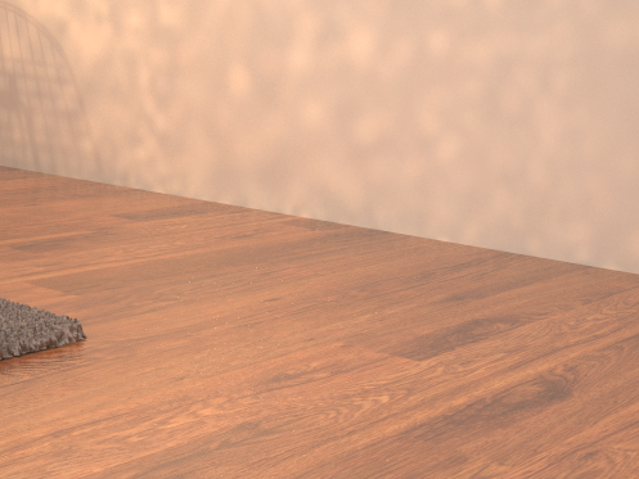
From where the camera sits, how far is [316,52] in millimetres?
2235

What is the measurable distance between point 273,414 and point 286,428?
43 mm

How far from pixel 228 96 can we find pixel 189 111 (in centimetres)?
12

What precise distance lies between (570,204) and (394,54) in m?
0.44

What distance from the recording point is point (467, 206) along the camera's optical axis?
206 cm

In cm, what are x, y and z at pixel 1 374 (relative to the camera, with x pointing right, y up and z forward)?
(-33, -14, 119)

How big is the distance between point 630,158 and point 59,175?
144 cm

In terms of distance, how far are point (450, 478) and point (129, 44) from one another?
5.93 feet

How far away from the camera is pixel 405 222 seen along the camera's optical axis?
215 centimetres

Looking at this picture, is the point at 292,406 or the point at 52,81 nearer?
the point at 292,406

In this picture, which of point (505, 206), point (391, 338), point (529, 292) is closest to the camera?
point (391, 338)

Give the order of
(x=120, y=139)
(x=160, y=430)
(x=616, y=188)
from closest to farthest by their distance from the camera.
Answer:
(x=160, y=430)
(x=616, y=188)
(x=120, y=139)

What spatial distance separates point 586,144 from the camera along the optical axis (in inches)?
74.7

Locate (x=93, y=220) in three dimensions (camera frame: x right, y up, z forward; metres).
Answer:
(-0.42, 0.03, 2.16)

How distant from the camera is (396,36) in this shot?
2115 millimetres

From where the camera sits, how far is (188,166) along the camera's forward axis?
2490 mm

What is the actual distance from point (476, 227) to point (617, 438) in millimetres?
1018

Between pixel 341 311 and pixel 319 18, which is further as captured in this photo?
pixel 319 18

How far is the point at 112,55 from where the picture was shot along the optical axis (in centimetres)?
259

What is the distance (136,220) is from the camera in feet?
7.15

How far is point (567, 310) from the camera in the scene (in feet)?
5.18

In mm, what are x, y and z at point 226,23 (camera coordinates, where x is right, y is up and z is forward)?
(-182, 424, 2372)

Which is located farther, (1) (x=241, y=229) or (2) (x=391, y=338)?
(1) (x=241, y=229)
